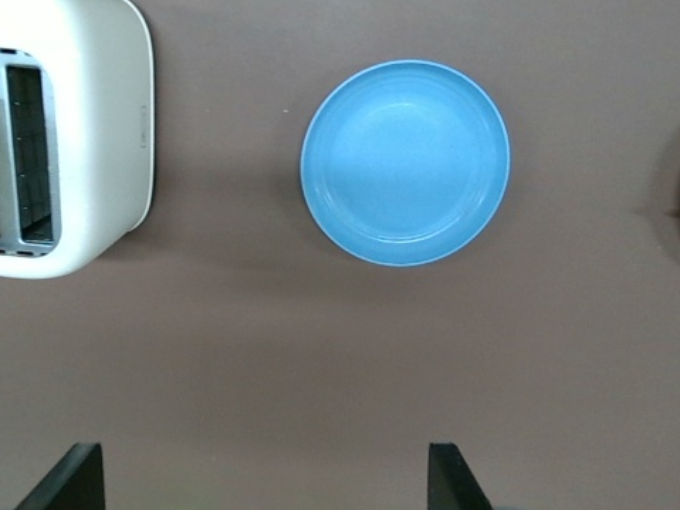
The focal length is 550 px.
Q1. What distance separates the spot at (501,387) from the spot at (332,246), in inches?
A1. roughly 10.1 inches

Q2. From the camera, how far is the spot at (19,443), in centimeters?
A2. It's 65.4 centimeters away.

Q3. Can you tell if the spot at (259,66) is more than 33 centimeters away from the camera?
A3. yes

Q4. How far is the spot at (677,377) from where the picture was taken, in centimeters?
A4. The depth is 64.1 centimeters.

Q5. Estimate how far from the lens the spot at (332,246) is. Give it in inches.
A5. About 22.8 inches.

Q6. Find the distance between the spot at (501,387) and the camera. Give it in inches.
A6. Roughly 25.2 inches.

